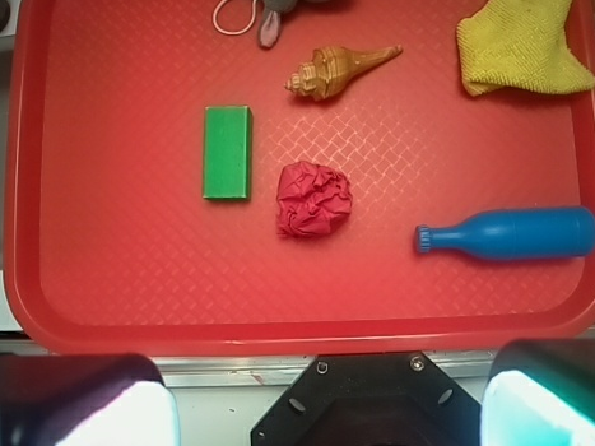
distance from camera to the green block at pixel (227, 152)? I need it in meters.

About 0.287 meters

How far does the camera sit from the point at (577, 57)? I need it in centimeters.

About 27.3 centimeters

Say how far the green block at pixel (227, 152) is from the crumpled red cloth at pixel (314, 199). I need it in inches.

About 2.7 inches

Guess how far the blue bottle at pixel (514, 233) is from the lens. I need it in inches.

About 10.1 inches

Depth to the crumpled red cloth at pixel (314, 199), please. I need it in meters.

About 0.273 meters

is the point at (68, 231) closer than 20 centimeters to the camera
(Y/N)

N

